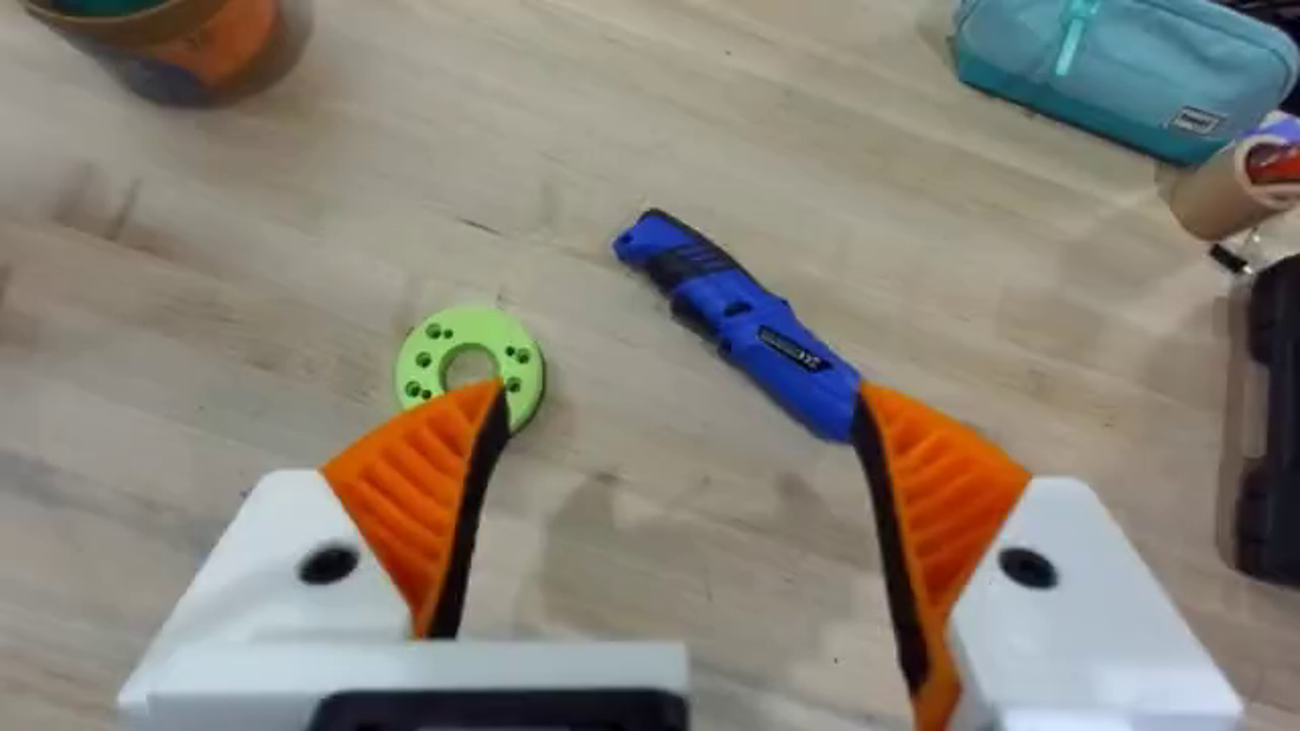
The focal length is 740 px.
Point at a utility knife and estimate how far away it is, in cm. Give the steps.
Pixel: (742, 323)
Endpoints: (722, 353), (776, 296)
Apparent span = sqrt((776 - 722)^2 + (353 - 296)^2) = 79 px
Physical span ≈ 4.9 cm
Distance from the camera = focal length * physical span / apparent span = 740 * 4.9 / 79 = 45.9 cm
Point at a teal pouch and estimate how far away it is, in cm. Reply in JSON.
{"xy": [1118, 59], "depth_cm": 51.8}
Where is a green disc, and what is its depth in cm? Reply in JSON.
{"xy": [468, 366], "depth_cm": 47.3}
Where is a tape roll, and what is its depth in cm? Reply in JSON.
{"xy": [1240, 183], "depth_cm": 51.3}
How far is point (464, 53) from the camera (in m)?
0.529
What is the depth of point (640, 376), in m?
0.489
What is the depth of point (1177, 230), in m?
0.562
